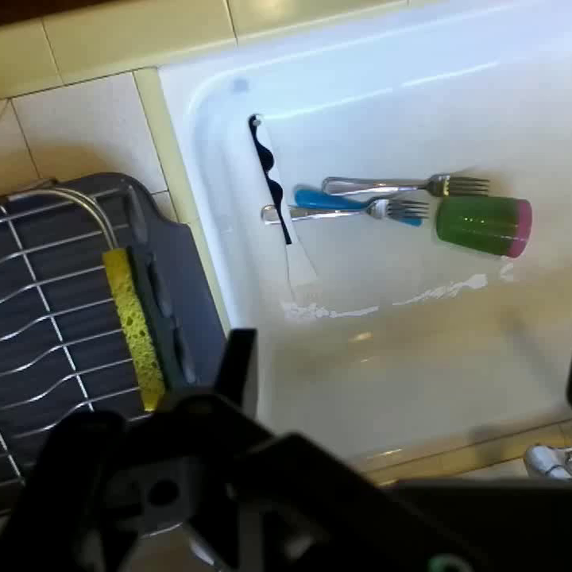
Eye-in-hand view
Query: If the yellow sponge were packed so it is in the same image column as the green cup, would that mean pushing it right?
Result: yes
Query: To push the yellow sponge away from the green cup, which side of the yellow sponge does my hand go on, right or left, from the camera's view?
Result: right
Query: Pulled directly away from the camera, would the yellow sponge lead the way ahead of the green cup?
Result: no
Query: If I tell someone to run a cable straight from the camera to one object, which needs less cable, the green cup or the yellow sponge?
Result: the yellow sponge
